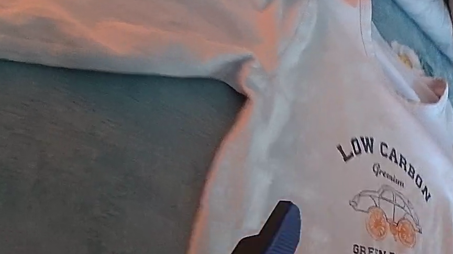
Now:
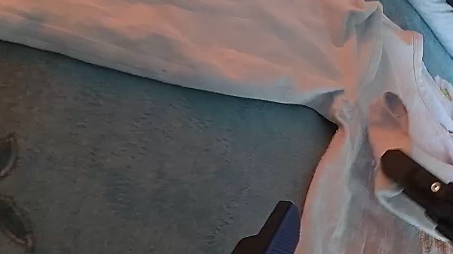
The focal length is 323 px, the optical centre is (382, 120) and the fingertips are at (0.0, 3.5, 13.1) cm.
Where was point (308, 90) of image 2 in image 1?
[209, 59]
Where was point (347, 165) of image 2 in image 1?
[259, 142]
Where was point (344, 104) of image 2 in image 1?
[254, 72]
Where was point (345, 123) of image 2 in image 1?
[255, 94]
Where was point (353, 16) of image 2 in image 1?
out of view
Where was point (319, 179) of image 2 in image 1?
[221, 161]
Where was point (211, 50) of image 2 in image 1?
[98, 26]
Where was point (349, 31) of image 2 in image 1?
out of view
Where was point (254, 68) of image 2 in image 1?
[145, 40]
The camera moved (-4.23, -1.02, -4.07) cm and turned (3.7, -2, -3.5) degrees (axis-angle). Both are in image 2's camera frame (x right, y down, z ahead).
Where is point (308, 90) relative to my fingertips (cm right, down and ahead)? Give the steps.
Same point in image 1: (209, 59)
Lens distortion: too large to triangulate
Estimated depth ≈ 20.7 cm
Right of the camera = (x - centre x) · depth / focal length = (308 - 382) · 20.7 / 323 = -4.7 cm
Down from the camera = (y - centre y) · depth / focal length = (90 - 120) · 20.7 / 323 = -1.9 cm
Offset = (right, down, depth) - fingertips = (-4.7, -1.9, 20.7) - (0.0, 3.5, 13.1) = (-4.7, -5.4, 7.6) cm
Is that point where the fingertips would close? no
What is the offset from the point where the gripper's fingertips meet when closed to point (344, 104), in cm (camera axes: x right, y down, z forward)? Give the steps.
Same point in image 1: (254, 72)
Lens distortion: too large to triangulate
Estimated depth ≈ 22.8 cm
Right of the camera = (x - centre x) · depth / focal length = (344 - 382) · 22.8 / 323 = -2.7 cm
Down from the camera = (y - centre y) · depth / focal length = (104 - 120) · 22.8 / 323 = -1.1 cm
Offset = (right, down, depth) - fingertips = (-2.7, -1.1, 22.8) - (0.0, 3.5, 13.1) = (-2.7, -4.6, 9.7) cm
Is that point where the fingertips would close? no
